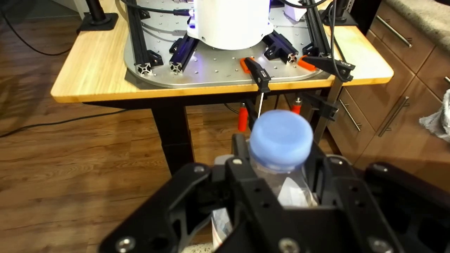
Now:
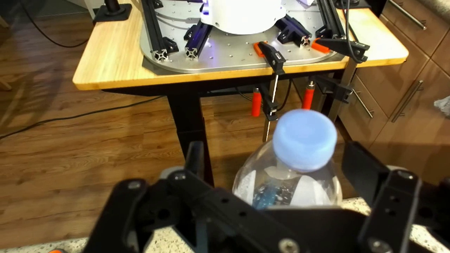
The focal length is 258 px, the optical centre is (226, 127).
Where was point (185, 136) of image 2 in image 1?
[169, 149]
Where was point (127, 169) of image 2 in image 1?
[113, 177]
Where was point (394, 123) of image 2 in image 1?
[381, 137]
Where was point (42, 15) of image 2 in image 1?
[31, 17]
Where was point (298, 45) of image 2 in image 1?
[284, 62]
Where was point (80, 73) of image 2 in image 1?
[59, 85]
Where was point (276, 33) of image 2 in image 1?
[263, 49]
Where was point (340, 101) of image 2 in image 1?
[326, 118]
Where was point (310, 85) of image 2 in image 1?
[297, 101]
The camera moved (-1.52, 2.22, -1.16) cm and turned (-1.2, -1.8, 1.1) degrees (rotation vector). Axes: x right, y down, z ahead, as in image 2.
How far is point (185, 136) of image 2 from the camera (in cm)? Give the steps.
Match in image 1: (169, 149)
Lens distortion: small
Without the rotation = (169, 149) rotated by (1.2, 1.8, -1.1) degrees = (178, 144)
Shift in y = 144 - 136 = 8 px, too small to triangulate
Estimated depth ≈ 73.9 cm
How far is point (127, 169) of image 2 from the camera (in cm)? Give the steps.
Match in image 1: (113, 177)
Lens distortion: small
Without the rotation = (113, 177) rotated by (1.2, 1.8, -1.1) degrees = (124, 173)
Shift in y = 173 - 169 = 4 px, too small to triangulate
Estimated depth ≈ 141.2 cm
